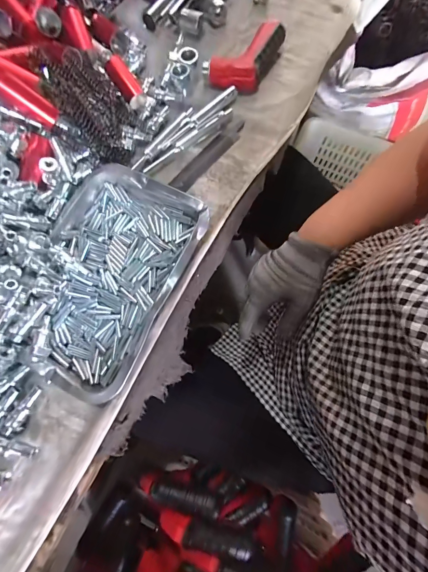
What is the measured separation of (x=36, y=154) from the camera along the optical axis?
372mm

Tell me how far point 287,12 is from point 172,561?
917 mm

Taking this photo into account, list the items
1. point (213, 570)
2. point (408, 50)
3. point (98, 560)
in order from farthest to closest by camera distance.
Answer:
1. point (408, 50)
2. point (98, 560)
3. point (213, 570)

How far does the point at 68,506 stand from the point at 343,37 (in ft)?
2.525

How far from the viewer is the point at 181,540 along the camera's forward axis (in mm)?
399

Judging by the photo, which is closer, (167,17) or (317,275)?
(317,275)

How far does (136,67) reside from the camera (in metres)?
0.436

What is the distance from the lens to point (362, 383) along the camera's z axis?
0.744 feet

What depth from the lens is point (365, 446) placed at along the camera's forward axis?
8.55 inches

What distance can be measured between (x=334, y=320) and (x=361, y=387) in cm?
10.6

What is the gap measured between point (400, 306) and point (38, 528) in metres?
0.384

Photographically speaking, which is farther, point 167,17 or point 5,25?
point 167,17

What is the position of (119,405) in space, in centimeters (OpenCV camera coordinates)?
(-10.3, 13.0, 32.0)

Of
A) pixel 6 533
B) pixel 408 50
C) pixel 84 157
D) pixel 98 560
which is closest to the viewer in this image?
pixel 6 533

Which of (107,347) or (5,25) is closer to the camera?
(107,347)

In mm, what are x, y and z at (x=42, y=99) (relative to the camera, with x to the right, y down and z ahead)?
(-209, -227, 343)

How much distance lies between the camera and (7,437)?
0.309 m

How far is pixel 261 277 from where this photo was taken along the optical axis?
0.325 metres

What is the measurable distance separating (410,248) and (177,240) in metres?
0.245

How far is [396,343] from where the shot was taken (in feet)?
0.678

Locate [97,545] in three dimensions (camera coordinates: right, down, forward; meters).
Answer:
(-0.191, 0.421, 0.487)

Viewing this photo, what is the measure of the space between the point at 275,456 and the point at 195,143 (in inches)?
18.69

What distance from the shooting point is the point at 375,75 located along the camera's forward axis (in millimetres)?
564
